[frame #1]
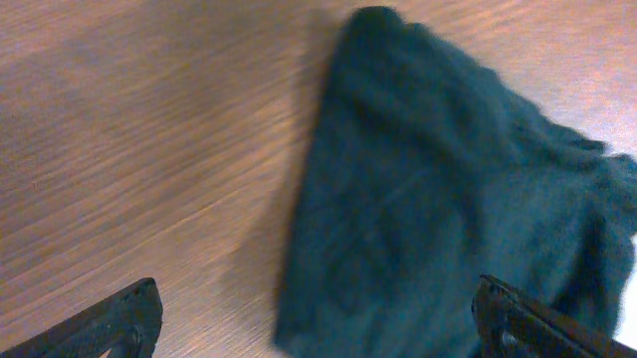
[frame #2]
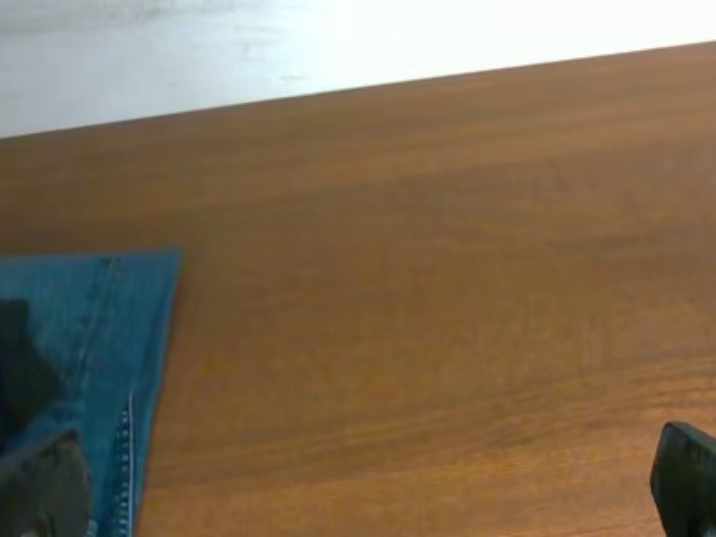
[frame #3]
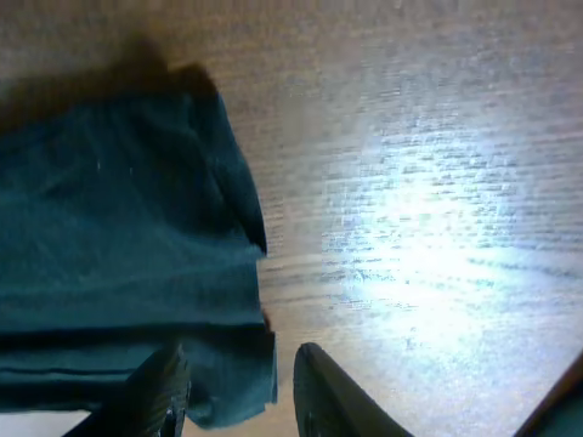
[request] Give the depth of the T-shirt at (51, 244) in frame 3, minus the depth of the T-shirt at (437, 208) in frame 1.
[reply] -1.1 in
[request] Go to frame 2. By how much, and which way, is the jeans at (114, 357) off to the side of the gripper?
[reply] left 7.7 in
